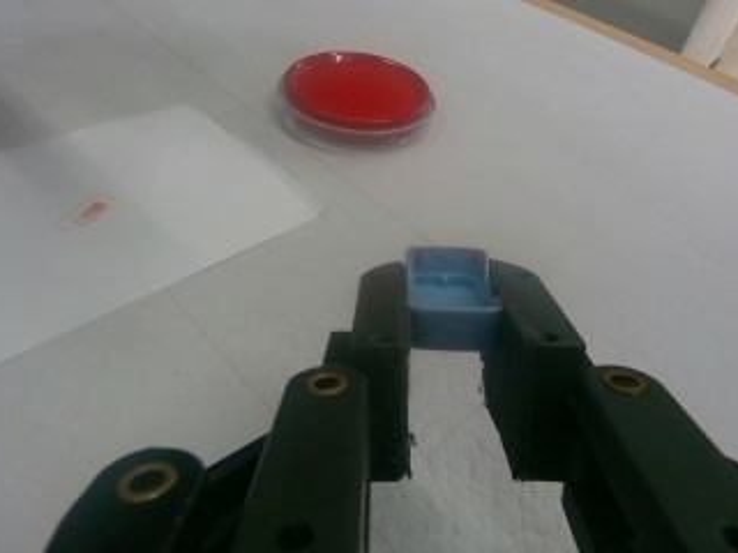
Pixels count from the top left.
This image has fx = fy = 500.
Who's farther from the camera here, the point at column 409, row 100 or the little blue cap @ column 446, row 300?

point at column 409, row 100

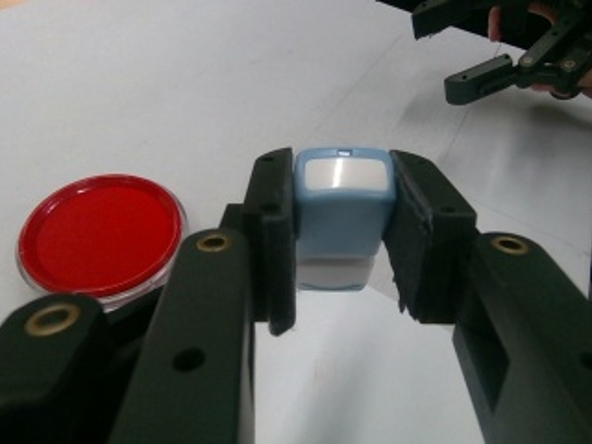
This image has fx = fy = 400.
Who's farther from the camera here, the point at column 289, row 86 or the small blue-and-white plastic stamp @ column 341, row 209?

point at column 289, row 86

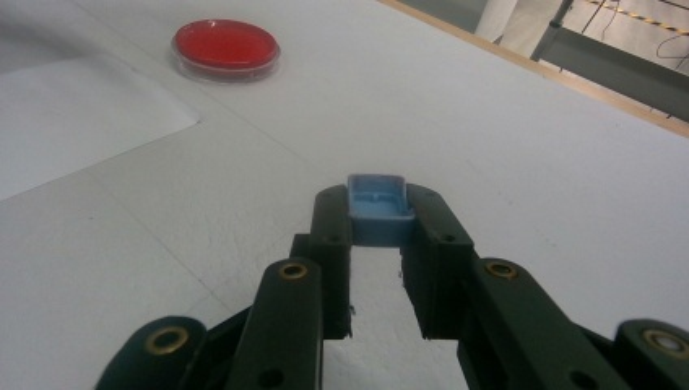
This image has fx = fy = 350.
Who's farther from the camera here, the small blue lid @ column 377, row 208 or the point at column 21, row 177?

point at column 21, row 177

